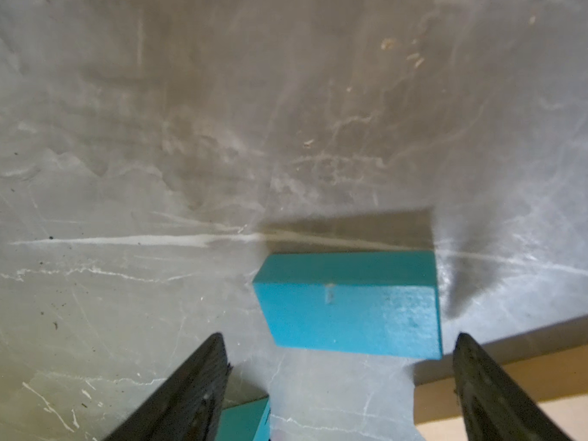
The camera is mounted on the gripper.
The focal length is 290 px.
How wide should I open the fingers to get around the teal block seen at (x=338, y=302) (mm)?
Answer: Somewhere near 32 millimetres.
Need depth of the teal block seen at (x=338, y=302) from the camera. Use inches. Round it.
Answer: I'd say 4 inches.
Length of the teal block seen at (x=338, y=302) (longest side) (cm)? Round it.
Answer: Roughly 6 centimetres at its longest.
